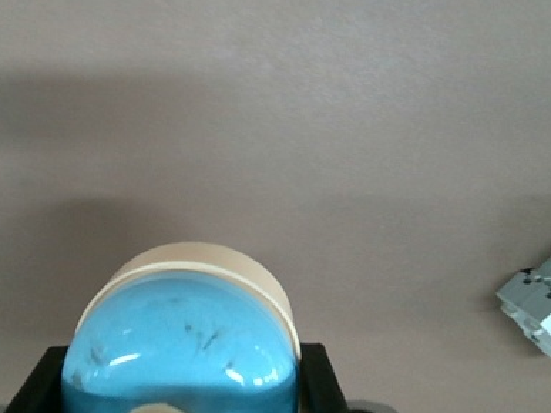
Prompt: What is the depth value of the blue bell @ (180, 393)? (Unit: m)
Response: Its depth is about 0.117 metres.

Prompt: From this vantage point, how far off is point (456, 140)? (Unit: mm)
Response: It's about 252 millimetres away.

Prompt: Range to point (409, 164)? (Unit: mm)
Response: The depth is 251 millimetres.

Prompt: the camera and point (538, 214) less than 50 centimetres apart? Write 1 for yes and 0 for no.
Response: 1

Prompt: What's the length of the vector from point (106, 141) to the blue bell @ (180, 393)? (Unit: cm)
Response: Roughly 13.9 centimetres in a straight line.

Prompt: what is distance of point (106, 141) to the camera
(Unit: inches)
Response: Depth: 9.0 inches.

